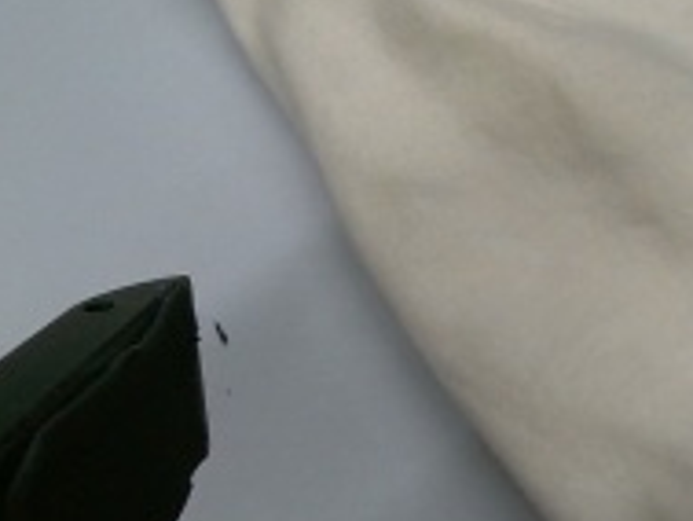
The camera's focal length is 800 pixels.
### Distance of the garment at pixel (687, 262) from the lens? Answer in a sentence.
The picture puts the garment at pixel (687, 262) at a depth of 5.0 inches.

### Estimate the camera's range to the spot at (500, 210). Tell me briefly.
The spot at (500, 210) is at a depth of 5.5 inches.

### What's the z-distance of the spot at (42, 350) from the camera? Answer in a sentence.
Measured from the camera, the spot at (42, 350) is 3.2 inches away.

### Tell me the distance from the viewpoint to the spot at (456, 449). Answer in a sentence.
The picture puts the spot at (456, 449) at a depth of 5.4 inches.

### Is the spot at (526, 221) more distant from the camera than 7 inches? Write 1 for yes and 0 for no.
0

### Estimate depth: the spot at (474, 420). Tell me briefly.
The spot at (474, 420) is at a depth of 5.1 inches.

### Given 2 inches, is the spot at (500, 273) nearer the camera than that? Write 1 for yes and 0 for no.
0

